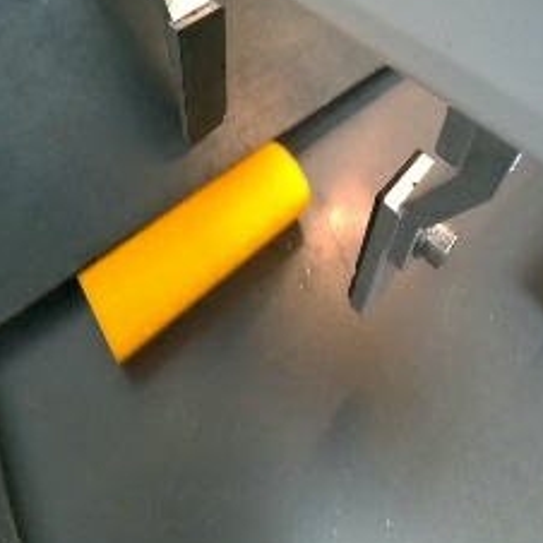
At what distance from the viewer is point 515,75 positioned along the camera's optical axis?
54 mm

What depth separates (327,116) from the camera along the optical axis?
226 millimetres

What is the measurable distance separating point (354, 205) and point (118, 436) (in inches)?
5.31

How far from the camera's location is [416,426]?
0.476 feet

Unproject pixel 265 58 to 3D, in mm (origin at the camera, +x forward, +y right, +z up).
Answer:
(195, -3, 83)

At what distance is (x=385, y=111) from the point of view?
0.230 meters

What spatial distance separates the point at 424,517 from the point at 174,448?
0.293 ft

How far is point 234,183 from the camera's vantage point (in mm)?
165

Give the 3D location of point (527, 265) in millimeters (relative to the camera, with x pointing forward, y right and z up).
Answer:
(183, 121, 2)

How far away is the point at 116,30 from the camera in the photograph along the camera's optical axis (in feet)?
0.527

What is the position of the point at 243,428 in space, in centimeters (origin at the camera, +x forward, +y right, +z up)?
(14.1, -1.0, -4.4)

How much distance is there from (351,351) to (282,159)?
0.071 m

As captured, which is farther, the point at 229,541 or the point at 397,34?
the point at 229,541

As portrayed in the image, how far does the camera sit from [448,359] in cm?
15.8

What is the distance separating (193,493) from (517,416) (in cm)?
12.5

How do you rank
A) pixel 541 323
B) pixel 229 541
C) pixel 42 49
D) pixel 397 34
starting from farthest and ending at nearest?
1. pixel 541 323
2. pixel 42 49
3. pixel 229 541
4. pixel 397 34

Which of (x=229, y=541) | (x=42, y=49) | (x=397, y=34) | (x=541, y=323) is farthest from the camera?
(x=541, y=323)

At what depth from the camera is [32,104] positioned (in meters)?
0.146

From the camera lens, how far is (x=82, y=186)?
156 mm

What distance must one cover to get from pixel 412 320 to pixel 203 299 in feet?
0.299

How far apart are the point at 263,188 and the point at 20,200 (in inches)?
3.92
